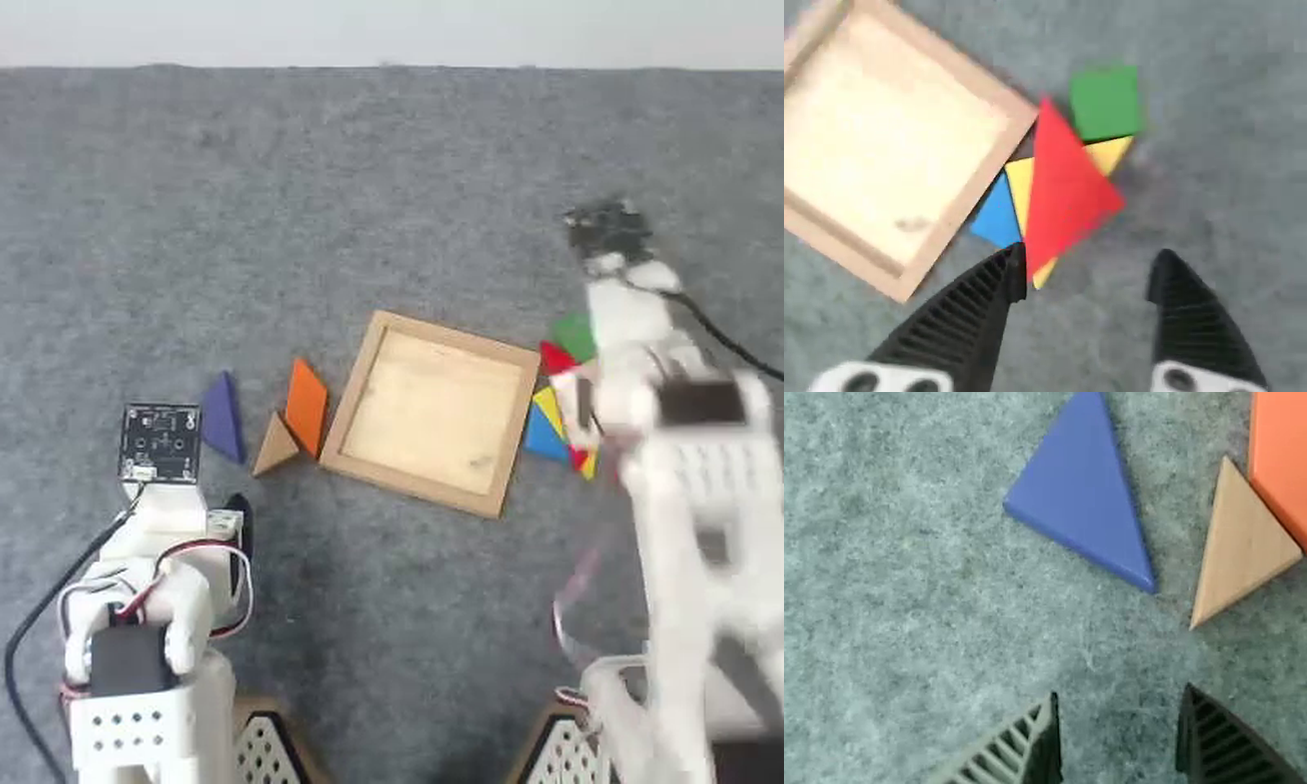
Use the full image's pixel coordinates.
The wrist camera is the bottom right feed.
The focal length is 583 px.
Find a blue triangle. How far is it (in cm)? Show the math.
Position in the image: (1081, 482)
Edges: (1008, 514), (1129, 478)
Size in pixels = √((1129 − 1008)² + (514 − 478)²) = 126 px
True size ≈ 3.5 cm
Distance from the camera = focal length × true size ÷ size in pixels = 583 × 3.5 ÷ 126 = 16.2 cm
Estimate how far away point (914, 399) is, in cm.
17.3
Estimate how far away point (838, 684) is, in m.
0.156
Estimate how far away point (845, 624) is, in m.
0.159
